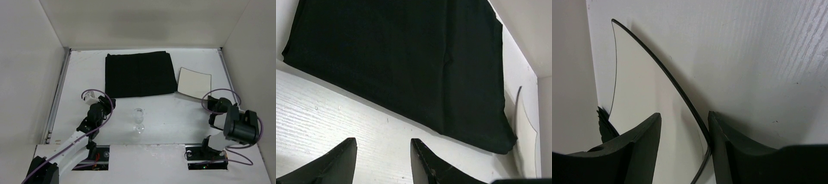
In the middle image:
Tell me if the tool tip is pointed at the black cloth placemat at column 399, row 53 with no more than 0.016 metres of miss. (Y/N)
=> N
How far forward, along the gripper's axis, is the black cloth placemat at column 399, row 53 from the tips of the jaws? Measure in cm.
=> Still 15.3 centimetres.
